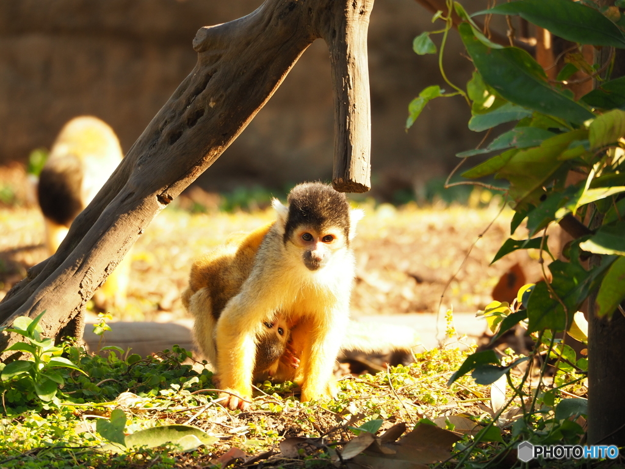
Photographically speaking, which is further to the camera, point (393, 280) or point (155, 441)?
point (393, 280)

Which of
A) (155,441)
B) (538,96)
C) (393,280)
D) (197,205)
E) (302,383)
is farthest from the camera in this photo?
(197,205)

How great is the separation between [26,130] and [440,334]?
1761cm

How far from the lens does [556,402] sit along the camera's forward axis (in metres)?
5.38

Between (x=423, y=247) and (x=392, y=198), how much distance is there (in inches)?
336

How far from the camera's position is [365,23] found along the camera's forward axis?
5047 millimetres

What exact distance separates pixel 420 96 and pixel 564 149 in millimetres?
1618

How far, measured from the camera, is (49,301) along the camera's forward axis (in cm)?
561

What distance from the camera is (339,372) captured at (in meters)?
8.36

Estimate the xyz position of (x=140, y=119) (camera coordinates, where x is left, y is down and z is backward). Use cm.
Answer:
(373, -250, -2528)

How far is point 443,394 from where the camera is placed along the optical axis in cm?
611

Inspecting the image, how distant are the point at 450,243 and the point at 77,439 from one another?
33.5 ft

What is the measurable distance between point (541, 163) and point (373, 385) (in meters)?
3.37

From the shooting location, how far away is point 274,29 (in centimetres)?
542

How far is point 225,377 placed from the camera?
611 centimetres

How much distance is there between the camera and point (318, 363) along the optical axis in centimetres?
633

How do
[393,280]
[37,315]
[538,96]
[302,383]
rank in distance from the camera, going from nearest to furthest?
[538,96] → [37,315] → [302,383] → [393,280]

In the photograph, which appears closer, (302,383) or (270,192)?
(302,383)

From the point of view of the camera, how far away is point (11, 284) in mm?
12625

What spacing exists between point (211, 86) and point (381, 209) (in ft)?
42.2

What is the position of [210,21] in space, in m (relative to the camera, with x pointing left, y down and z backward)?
(2.15, -4.47, -24.42)

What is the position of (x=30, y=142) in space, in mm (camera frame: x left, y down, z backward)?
(6014, -1957, -24781)

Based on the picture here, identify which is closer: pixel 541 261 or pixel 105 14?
pixel 541 261
